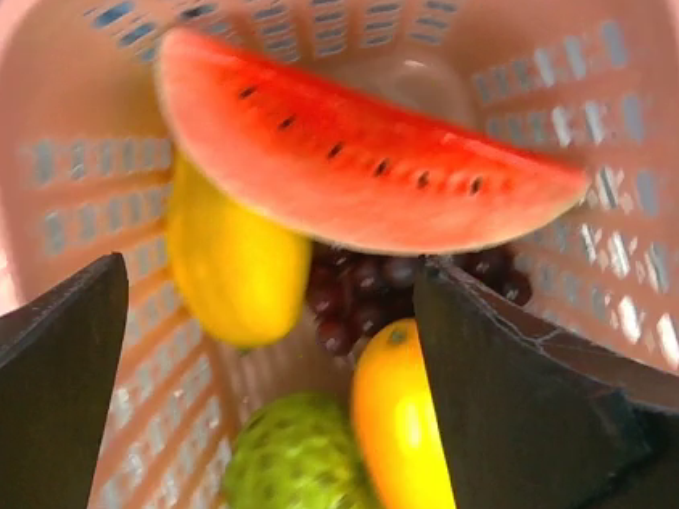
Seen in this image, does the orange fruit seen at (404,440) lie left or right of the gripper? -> Right.
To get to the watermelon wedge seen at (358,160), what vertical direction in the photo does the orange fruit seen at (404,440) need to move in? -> Up.
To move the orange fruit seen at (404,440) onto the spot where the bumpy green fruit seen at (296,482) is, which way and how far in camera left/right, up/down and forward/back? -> Left by 4.0 centimeters, then down by 2.7 centimeters, then forward by 2.5 centimeters.
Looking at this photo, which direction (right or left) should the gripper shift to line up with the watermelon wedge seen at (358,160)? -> Right.
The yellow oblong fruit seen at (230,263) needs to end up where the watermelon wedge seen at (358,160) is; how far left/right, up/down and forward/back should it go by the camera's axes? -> Right by 4.7 centimeters, then up by 4.1 centimeters, then back by 5.1 centimeters.
